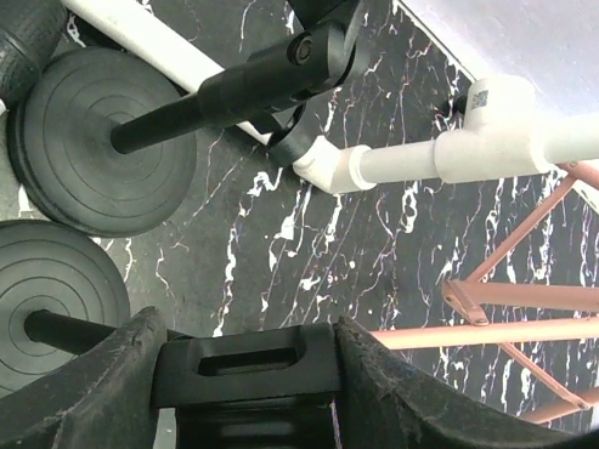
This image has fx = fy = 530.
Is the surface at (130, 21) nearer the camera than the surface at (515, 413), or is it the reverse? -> surface at (130, 21)
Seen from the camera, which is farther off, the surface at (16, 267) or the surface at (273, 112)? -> surface at (16, 267)
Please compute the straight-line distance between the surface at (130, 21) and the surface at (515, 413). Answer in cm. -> 62.1
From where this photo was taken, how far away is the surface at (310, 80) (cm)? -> 18.0
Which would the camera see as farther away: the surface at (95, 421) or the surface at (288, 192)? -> surface at (288, 192)
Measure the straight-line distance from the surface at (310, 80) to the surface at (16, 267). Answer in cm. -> 18.3
